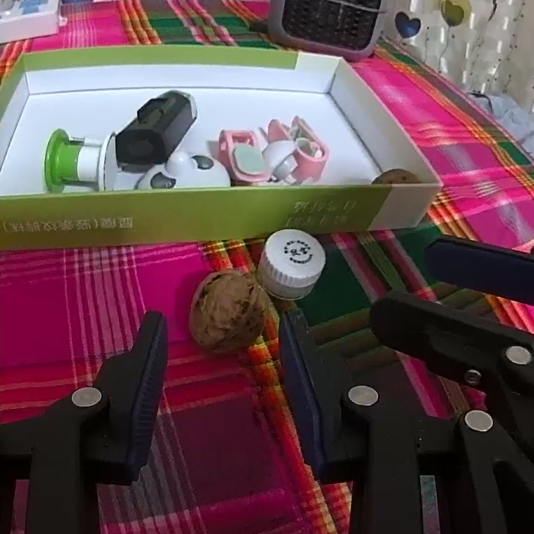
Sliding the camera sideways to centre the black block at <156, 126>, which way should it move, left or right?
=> left
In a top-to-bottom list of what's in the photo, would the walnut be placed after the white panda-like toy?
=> yes
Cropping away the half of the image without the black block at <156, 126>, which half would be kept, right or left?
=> left
